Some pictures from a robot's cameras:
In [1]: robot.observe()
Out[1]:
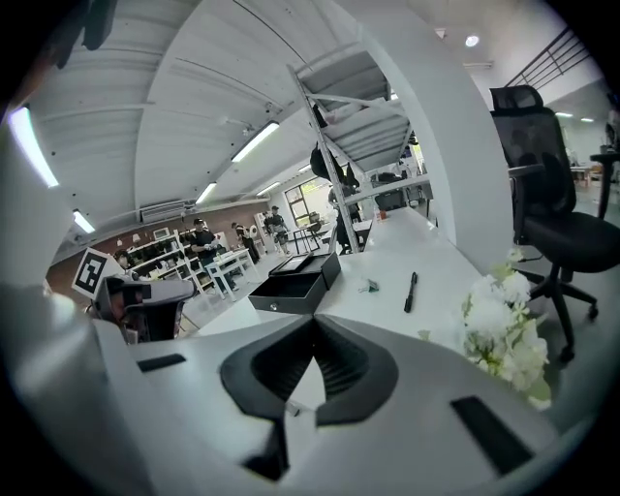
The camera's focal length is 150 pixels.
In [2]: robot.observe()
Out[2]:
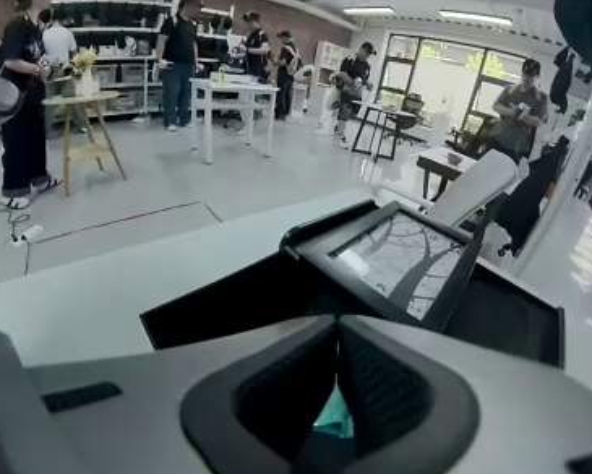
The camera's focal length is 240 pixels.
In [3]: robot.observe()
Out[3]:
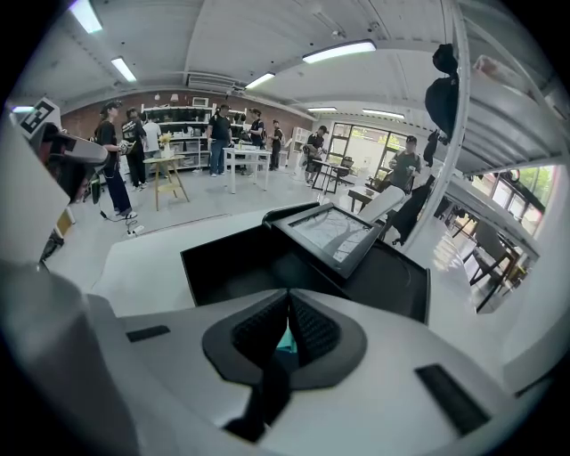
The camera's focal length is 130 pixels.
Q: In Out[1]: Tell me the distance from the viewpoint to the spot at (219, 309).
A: 229 centimetres, roughly.
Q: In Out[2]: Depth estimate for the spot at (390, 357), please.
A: About 7 centimetres from the camera.
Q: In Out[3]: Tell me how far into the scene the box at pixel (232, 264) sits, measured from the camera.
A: The box at pixel (232, 264) sits about 19 centimetres away.
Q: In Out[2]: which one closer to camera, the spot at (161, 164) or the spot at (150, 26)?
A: The spot at (161, 164), by the look of it.
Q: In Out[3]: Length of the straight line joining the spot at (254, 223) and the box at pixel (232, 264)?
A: Close to 15 centimetres.
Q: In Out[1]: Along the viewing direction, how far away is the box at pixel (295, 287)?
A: It's 50 centimetres away.
